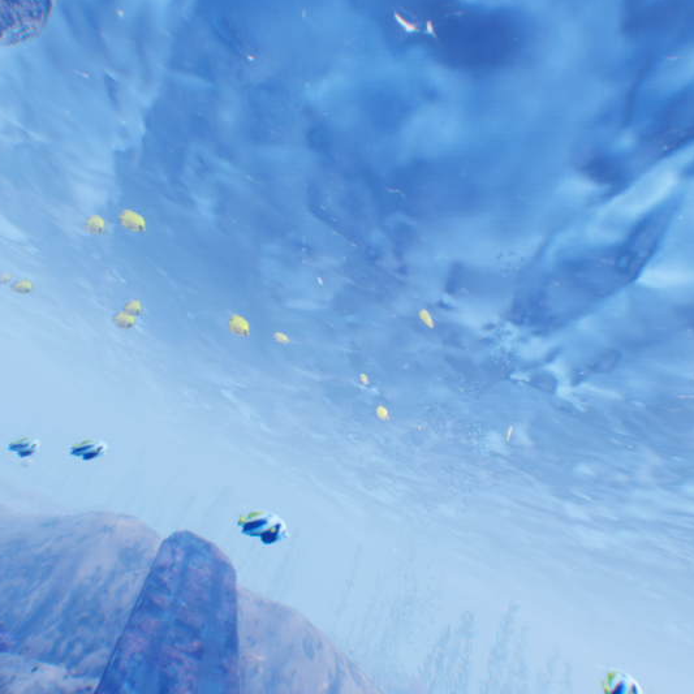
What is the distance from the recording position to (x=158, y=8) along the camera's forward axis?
9.17 meters

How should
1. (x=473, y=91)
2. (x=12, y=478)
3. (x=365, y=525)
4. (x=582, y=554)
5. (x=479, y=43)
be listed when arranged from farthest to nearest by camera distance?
(x=365, y=525) → (x=12, y=478) → (x=582, y=554) → (x=473, y=91) → (x=479, y=43)

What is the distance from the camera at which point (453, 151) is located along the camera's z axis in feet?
29.7

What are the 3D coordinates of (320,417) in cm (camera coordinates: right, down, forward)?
(-174, 461, 2691)

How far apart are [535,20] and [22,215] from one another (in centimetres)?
2411

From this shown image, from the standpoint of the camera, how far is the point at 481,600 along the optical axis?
69323mm

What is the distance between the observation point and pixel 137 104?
1167 centimetres

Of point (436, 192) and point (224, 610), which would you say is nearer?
point (224, 610)

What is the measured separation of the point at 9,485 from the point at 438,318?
32950 mm

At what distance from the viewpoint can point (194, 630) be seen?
741 cm

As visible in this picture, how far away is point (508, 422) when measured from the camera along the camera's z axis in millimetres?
17330

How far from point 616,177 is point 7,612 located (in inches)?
586

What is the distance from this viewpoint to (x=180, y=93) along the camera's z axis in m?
10.7

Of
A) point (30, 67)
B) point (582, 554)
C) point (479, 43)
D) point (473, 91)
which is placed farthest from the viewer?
point (582, 554)

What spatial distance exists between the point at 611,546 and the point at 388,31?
27330 mm

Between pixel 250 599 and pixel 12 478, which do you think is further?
pixel 12 478

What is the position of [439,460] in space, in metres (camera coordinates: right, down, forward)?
(5.32, 6.62, 24.19)

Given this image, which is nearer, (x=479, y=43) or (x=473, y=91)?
(x=479, y=43)

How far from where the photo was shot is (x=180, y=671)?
6674 millimetres

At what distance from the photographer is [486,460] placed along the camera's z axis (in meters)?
21.4

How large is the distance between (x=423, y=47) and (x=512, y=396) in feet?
38.5

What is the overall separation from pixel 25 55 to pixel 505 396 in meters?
18.7

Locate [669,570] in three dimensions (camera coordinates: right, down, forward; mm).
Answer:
(17669, 12330, 23075)
